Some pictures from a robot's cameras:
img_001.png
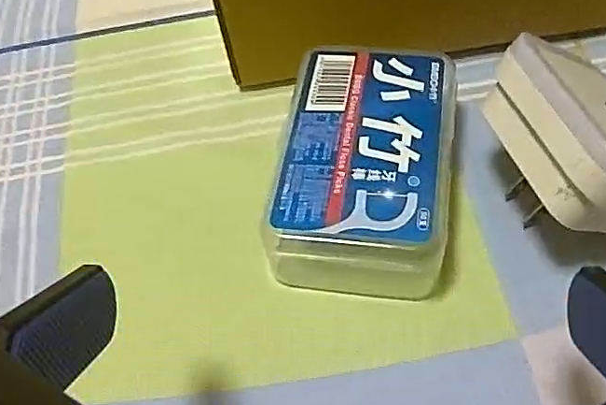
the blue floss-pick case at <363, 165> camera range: 21.5 cm
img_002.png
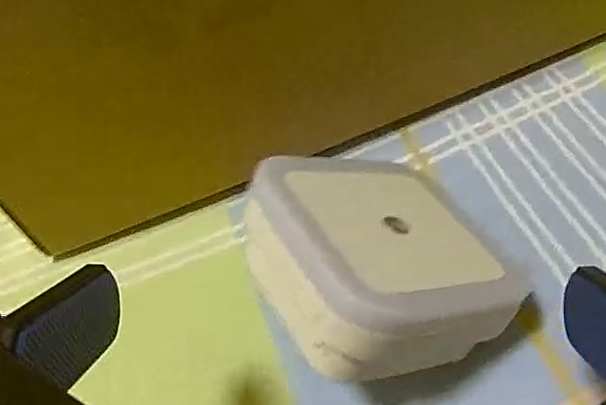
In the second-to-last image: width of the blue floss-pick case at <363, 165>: 5.3 cm
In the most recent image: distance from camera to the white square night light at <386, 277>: 15.9 cm
